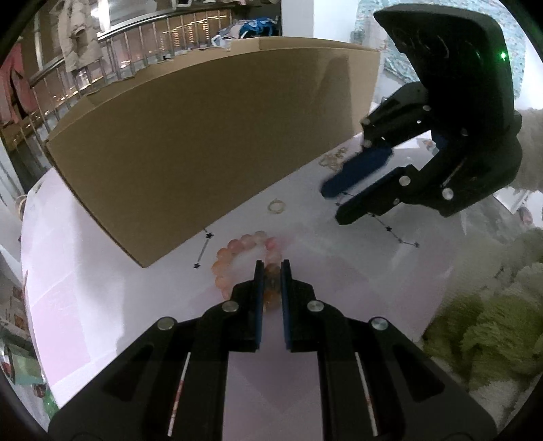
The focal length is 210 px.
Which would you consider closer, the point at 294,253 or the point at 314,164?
the point at 294,253

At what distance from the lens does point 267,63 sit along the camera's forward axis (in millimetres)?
99

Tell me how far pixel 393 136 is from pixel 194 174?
6.00 inches

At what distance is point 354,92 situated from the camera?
17.5cm

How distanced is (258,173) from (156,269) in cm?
10.8

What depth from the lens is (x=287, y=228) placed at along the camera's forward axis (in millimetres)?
154

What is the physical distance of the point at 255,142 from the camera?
13.7 centimetres

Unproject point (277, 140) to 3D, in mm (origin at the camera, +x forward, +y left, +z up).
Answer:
(150, -3, 58)

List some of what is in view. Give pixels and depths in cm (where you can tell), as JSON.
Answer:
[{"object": "cardboard box", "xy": [210, 135], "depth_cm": 11.0}, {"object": "pink bead bracelet", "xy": [245, 261]}, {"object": "white desk", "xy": [339, 271], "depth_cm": 13.1}, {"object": "small gold ring", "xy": [276, 206]}]

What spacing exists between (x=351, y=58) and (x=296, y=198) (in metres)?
0.141

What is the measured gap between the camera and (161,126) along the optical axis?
3.36 inches

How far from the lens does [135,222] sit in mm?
108

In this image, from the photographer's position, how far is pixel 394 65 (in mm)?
1049

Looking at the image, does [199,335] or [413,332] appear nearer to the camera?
[199,335]

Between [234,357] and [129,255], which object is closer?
[234,357]

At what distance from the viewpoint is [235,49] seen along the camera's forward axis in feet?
0.827

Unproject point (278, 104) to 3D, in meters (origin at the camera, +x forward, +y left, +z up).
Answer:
(0.127, -0.004, 0.076)

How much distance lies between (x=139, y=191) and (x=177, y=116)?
46mm
